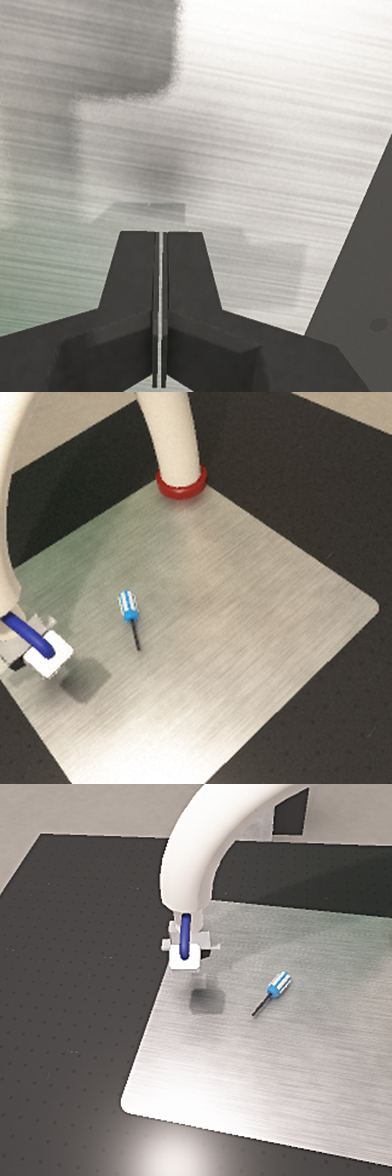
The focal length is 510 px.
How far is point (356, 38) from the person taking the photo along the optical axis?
0.115 meters

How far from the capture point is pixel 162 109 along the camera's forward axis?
0.120 m

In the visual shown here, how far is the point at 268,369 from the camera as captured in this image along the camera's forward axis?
7.6cm

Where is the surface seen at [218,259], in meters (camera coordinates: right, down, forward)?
(0.006, 0.018, 0.142)

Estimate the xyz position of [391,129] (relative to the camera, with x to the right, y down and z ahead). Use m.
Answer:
(0.047, -0.016, 0.126)

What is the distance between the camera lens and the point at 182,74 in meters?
0.116

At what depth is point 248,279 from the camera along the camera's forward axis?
0.146 m

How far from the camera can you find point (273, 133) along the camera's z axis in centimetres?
12.5

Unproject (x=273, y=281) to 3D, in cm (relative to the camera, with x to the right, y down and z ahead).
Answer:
(2.2, 2.4, 14.7)

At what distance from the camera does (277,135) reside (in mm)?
125

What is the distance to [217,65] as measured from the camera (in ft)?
0.380

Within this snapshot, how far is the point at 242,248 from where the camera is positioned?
141mm

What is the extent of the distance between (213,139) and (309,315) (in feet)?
0.211
